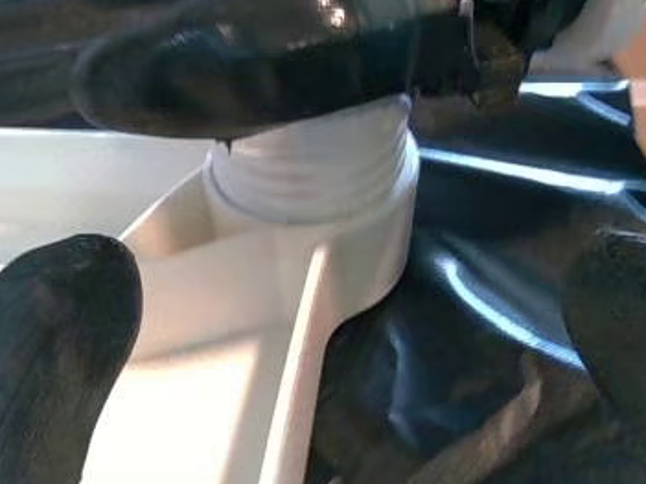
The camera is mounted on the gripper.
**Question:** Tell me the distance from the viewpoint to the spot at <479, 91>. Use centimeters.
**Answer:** 14.3

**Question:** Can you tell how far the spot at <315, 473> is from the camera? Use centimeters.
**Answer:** 16.0

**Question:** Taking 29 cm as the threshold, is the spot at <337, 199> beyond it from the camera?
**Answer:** No.

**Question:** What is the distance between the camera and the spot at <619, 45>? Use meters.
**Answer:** 0.146

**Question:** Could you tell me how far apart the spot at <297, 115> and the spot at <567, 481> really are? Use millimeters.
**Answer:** 92

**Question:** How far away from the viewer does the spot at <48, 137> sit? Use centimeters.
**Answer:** 17.8

